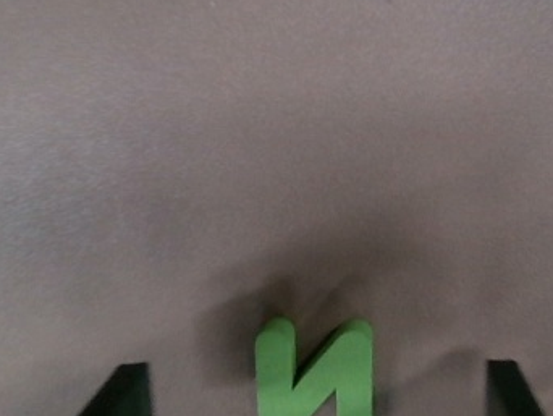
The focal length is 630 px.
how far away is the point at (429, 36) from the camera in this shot 5.7 in
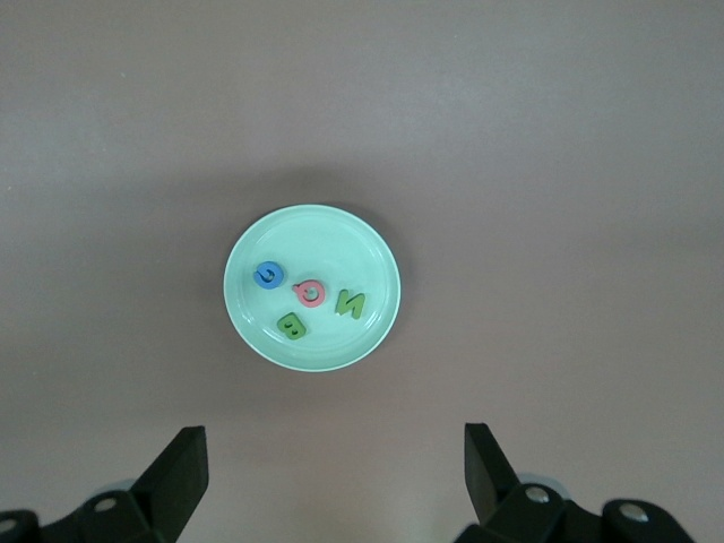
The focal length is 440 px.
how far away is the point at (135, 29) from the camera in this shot 17.4 in
